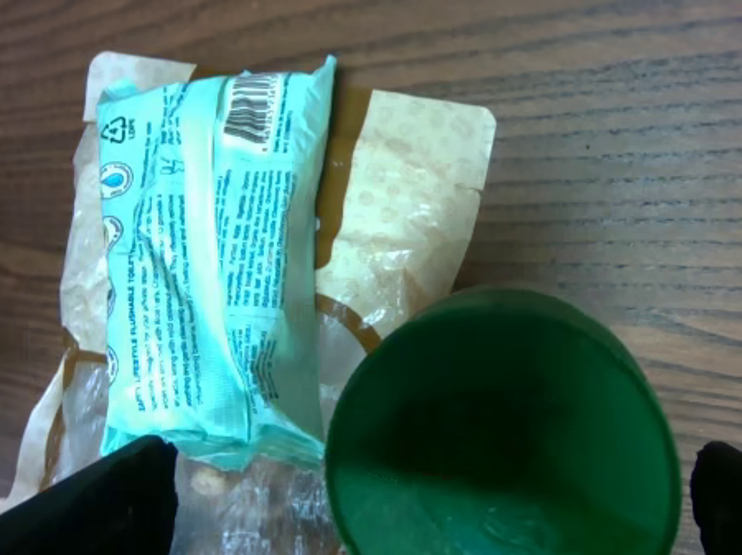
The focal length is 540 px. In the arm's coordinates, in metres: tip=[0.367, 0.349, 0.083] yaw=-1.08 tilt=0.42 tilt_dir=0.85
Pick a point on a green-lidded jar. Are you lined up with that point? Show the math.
Green-lidded jar: at (505, 461)
Spot straight below the gripper: (448, 461)
Error right in the image ≈ 0.010 m
Error up in the image ≈ 0.000 m
Image right, in the arm's axes = (cos(yaw), sin(yaw)) = (cos(-1.08), sin(-1.08)) = (0.471, -0.882)
Image up, in the arm's axes = (-sin(yaw), cos(yaw)) = (0.882, 0.471)
Move = error right * image right + error up * image up = 0.010 * (0.471, -0.882) + 0.000 * (0.882, 0.471) = (0.005, -0.009) m
New position = tip + move = (0.367, 0.349) + (0.005, -0.009) = (0.372, 0.340) m
Distance to move = sqrt(0.005^2 + (-0.009)^2) = 0.010 m
Lined up (within 0.02 m)? 0.010 < 0.02, so yes
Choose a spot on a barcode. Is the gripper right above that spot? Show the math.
Barcode: at (248, 125)
Spot straight below the gripper: (448, 461)
Error right in the image ≈ -0.070 m
Error up in the image ≈ 0.076 m
Image right, in the arm's axes = (cos(yaw), sin(yaw)) = (cos(-1.08), sin(-1.08)) = (0.471, -0.882)
Image up, in the arm's axes = (-sin(yaw), cos(yaw)) = (0.882, 0.471)
Move = error right * image right + error up * image up = -0.070 * (0.471, -0.882) + 0.076 * (0.882, 0.471) = (0.034, 0.098) m
New position = tip + move = (0.367, 0.349) + (0.034, 0.098) = (0.401, 0.447) m
Distance to move = sqrt(0.034^2 + 0.098^2) = 0.104 m
Lined up (within 0.02 m)? 0.104 >= 0.02, so no
